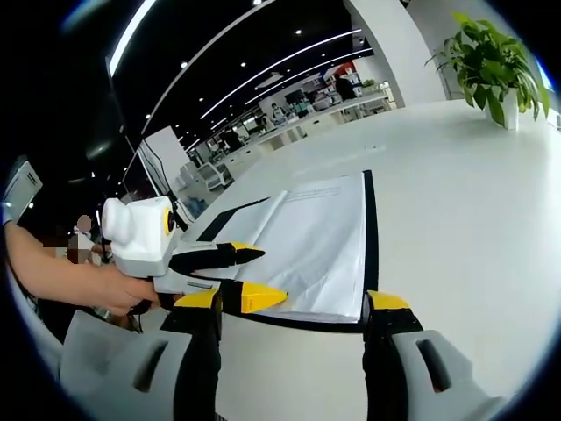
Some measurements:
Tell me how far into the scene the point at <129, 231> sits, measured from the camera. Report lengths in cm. 12
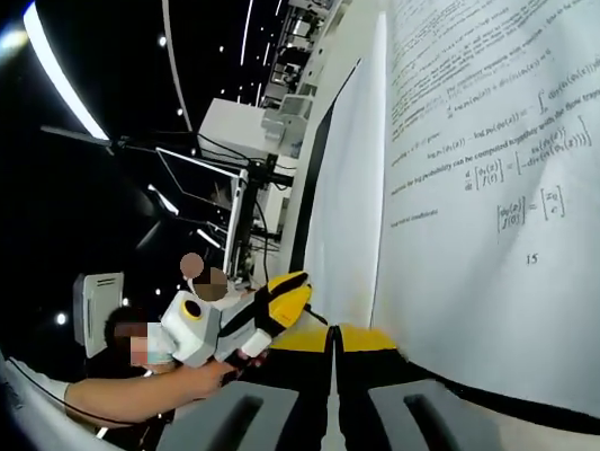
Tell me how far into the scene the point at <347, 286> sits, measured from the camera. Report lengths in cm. 14
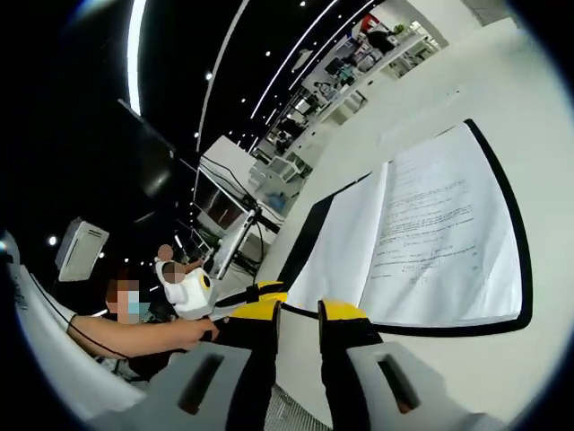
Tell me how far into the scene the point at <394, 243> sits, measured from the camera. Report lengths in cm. 22
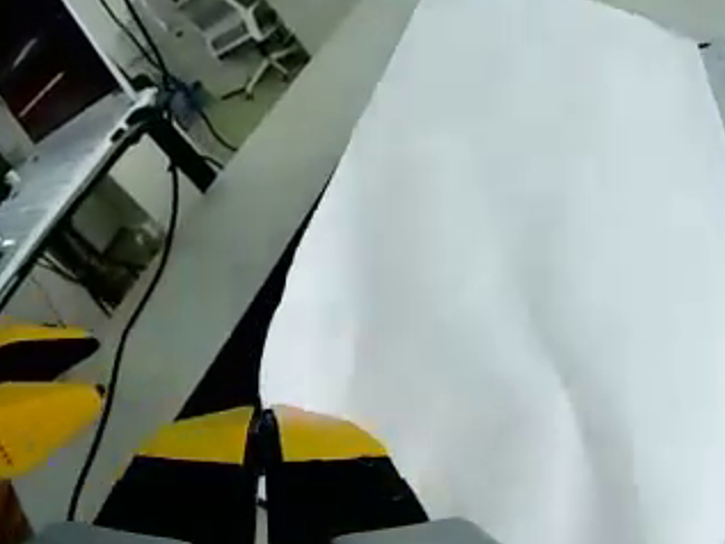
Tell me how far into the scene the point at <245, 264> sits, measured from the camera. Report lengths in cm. 37
